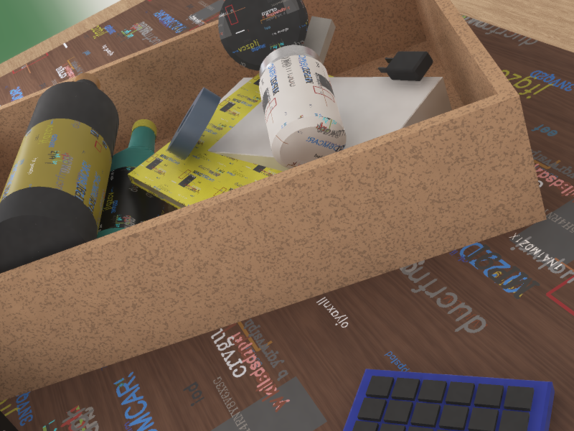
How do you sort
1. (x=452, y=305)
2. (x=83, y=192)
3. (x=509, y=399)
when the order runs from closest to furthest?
(x=509, y=399)
(x=452, y=305)
(x=83, y=192)

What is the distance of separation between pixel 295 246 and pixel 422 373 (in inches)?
5.97

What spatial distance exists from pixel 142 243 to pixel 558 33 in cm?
241.8

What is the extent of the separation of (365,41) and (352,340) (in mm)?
463

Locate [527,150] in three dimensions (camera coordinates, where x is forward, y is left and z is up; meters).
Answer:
(0.586, -0.183, 0.050)

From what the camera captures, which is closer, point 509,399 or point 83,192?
point 509,399

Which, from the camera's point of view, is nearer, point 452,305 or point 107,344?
point 452,305

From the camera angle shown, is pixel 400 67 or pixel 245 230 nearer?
pixel 245 230

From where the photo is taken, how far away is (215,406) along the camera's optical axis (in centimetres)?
59.7

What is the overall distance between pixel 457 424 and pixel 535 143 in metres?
0.323

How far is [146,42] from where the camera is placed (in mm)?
1331

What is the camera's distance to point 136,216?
731 millimetres

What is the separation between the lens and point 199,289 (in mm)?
641

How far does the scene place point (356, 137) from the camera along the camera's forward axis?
0.681 m

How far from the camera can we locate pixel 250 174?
2.369 ft

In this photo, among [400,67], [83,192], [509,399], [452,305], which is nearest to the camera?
[509,399]

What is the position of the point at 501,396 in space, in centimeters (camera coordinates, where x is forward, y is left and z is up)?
(49.0, -13.8, -11.6)

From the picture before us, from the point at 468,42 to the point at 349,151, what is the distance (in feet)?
0.521

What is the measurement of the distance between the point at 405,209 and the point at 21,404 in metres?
0.382

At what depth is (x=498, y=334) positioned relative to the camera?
0.550 metres

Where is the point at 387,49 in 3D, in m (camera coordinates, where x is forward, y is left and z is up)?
(0.946, -0.125, 0.204)

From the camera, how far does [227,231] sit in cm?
60.9

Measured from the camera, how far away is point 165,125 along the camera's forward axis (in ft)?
3.227
